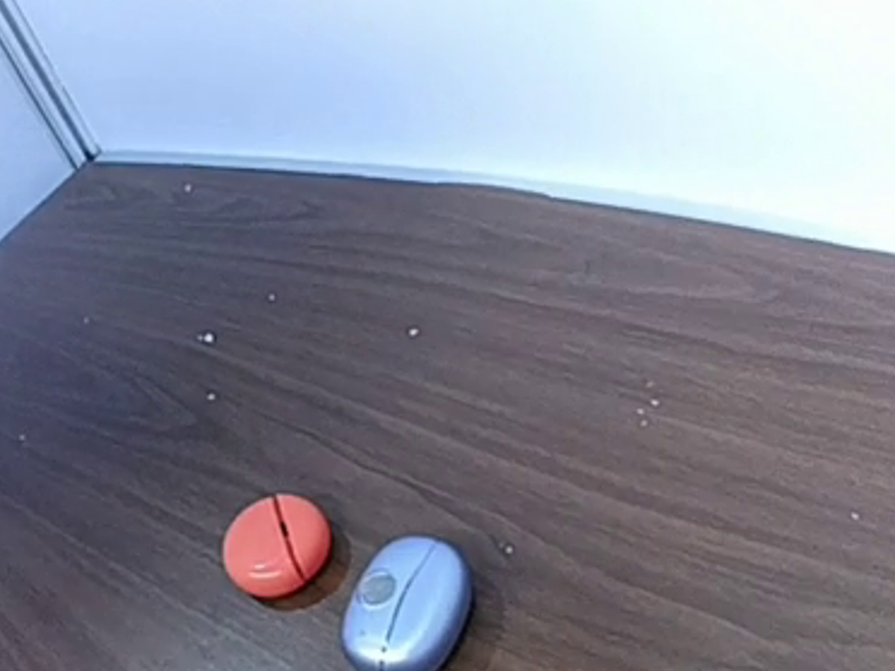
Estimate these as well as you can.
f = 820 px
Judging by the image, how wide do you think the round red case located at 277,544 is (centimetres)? Just about 5 centimeters.
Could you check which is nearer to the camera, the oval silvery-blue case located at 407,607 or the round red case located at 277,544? The oval silvery-blue case is nearer.
